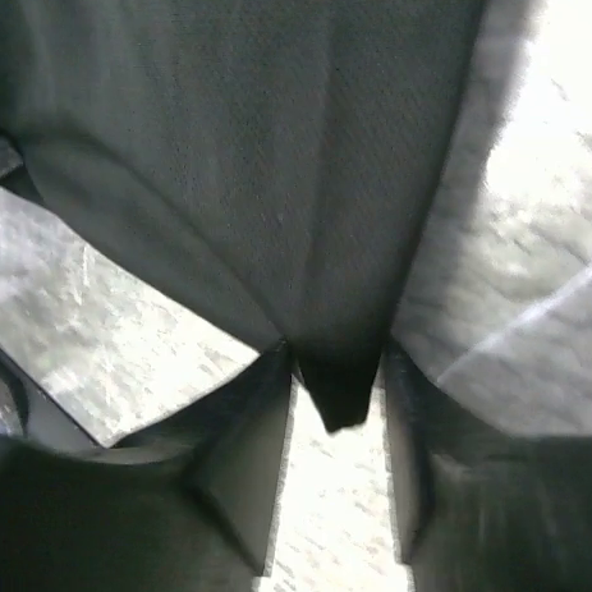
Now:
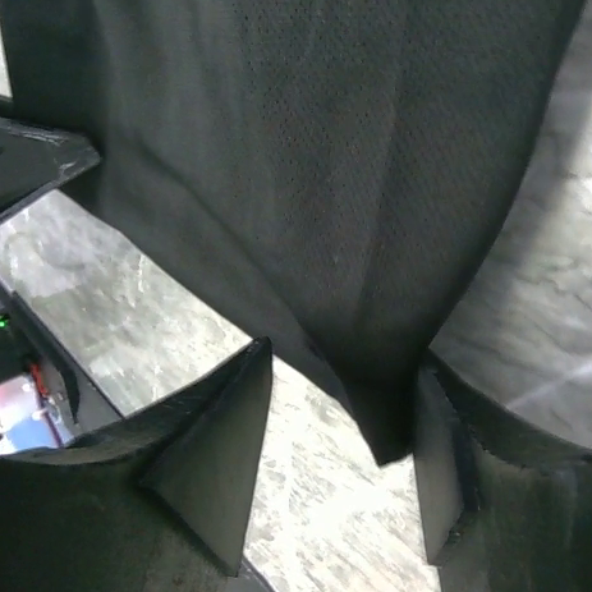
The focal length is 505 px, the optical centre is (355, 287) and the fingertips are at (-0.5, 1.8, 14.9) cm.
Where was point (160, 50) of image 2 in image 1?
[88, 19]
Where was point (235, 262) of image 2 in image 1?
[182, 242]
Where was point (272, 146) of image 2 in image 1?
[210, 107]
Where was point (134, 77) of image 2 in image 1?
[61, 52]
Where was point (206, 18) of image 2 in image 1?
out of view
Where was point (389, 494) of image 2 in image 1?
[352, 466]
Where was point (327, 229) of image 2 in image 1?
[271, 187]
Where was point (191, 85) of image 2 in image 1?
[121, 53]
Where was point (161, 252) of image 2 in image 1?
[105, 240]
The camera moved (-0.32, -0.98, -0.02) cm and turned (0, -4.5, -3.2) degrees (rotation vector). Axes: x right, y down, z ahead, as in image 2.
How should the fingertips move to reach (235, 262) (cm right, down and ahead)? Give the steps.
Match in image 1: (182, 242)
Lens distortion: small
Without the rotation = (182, 242) rotated by (0, 4.5, 3.2) degrees = (228, 235)
Shift in y = 235 - 262 = -27 px
Pixels from centre = 235 - 287 = -52 px
Depth = (focal length * move down - pixels from centre * move ahead) / shift = (505 * (-0.98) - (-52) * (-0.02)) / (-27) = (-494.9 - 1.04) / (-27) = -495.94 / (-27) = 18.4 cm
Right of the camera = (x - centre x) * depth / focal length = (235 - 355) * 18.4 / 505 = -4.4 cm
Down from the camera = (y - centre y) * depth / focal length = (262 - 287) * 18.4 / 505 = -0.9 cm
Offset = (right, down, depth) - fingertips = (-4.4, -0.9, 18.4) - (-0.5, 1.8, 14.9) = (-3.9, -2.7, 3.5) cm
Between the fingers? no
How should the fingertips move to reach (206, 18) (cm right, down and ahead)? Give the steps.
Match in image 1: out of view, so can't triangulate
Estimated depth: about 13.6 cm
Right of the camera = (x - centre x) * depth / focal length = (206 - 355) * 13.6 / 505 = -4.0 cm
Down from the camera = (y - centre y) * depth / focal length = (18 - 287) * 13.6 / 505 = -7.2 cm
Offset = (right, down, depth) - fingertips = (-4.0, -7.2, 13.6) - (-0.5, 1.8, 14.9) = (-3.5, -9.0, -1.3) cm
Between the fingers? no
